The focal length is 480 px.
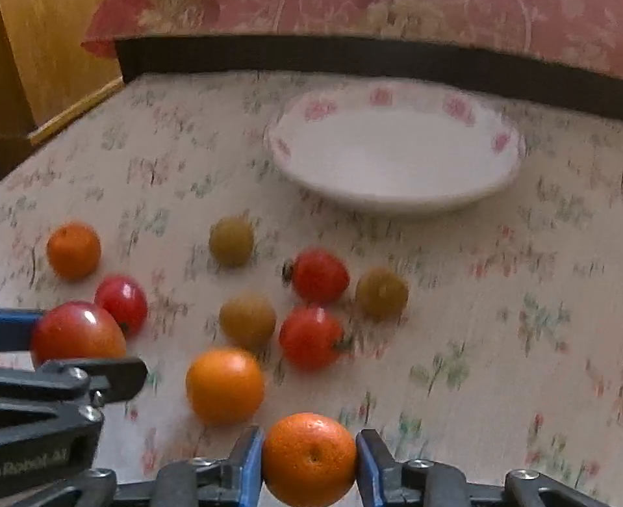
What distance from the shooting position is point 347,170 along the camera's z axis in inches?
13.43

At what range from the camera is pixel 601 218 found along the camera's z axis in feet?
0.972

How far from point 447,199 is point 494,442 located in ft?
0.446

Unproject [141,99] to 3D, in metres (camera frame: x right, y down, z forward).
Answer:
(-0.182, -0.172, 0.488)

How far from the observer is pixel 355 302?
0.838 ft

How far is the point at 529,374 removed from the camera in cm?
21.2

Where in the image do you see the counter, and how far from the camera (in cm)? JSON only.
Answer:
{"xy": [596, 299], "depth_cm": 24.2}

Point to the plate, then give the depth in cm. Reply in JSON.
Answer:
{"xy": [394, 156], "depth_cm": 35.1}

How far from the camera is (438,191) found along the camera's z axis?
31.5 centimetres

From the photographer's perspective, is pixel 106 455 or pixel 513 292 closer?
pixel 106 455

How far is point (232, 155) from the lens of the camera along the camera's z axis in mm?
380

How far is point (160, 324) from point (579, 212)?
282mm

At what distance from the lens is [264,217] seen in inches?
12.47

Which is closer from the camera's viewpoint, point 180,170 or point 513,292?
point 513,292

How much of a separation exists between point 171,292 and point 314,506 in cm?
17.6

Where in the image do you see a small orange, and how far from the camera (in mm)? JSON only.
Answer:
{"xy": [310, 459], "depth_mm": 120}

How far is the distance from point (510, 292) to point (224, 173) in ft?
0.726

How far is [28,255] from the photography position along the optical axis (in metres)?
0.304

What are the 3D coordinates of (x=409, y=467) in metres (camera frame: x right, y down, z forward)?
(0.022, 0.047, 0.099)
